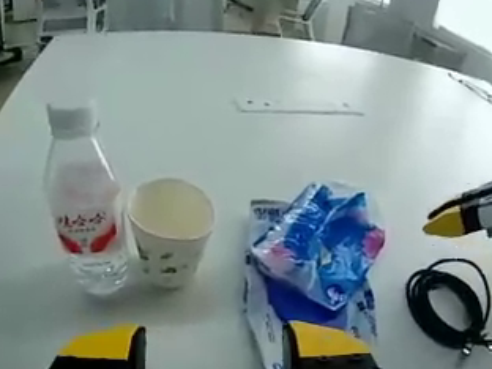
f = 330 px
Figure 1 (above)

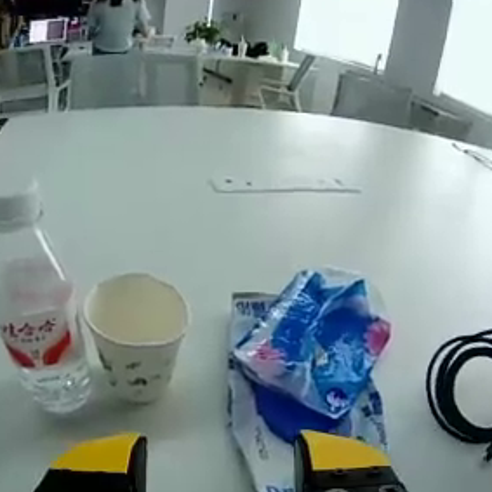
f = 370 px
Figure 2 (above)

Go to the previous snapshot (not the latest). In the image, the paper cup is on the left.
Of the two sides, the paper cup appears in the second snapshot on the left.
